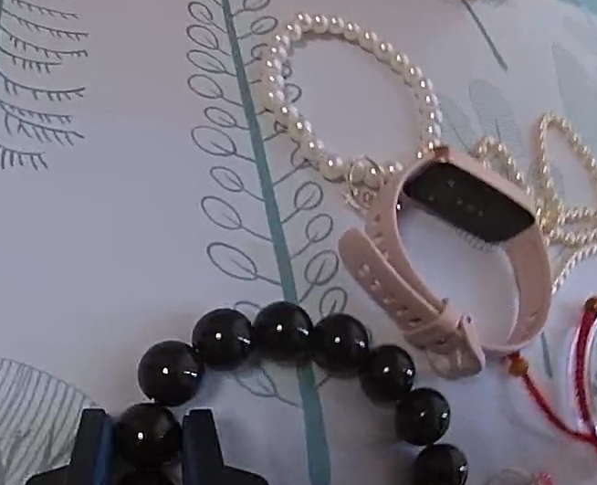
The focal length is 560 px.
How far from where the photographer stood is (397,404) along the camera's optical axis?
0.149 meters

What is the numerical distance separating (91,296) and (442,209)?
0.111m

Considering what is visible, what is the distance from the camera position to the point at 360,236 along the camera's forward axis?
15.2 centimetres

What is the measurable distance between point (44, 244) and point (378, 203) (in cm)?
9.4

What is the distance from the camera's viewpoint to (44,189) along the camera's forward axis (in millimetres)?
144

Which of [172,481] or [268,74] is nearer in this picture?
[172,481]

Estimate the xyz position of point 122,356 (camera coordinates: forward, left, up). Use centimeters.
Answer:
(13.1, 4.3, -2.8)

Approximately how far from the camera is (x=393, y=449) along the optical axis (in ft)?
0.472

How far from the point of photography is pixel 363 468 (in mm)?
139

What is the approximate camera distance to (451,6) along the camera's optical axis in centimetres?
25.5

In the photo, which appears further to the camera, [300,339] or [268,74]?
[268,74]

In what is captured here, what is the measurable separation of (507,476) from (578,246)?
0.098 meters

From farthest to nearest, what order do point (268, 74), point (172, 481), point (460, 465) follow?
point (268, 74) > point (460, 465) > point (172, 481)

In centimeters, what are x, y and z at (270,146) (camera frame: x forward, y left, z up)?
(17.5, 0.8, 3.0)

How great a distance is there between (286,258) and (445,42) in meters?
0.142

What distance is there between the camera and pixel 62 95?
0.524 ft

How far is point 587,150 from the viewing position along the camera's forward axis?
0.771 feet

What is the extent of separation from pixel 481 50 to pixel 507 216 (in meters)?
0.108

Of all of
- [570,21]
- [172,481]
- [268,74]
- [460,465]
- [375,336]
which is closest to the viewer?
[172,481]

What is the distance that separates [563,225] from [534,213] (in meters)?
0.048

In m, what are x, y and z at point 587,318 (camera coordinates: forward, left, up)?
(0.188, -0.109, -0.025)

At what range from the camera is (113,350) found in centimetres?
13.1

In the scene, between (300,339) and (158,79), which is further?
(158,79)
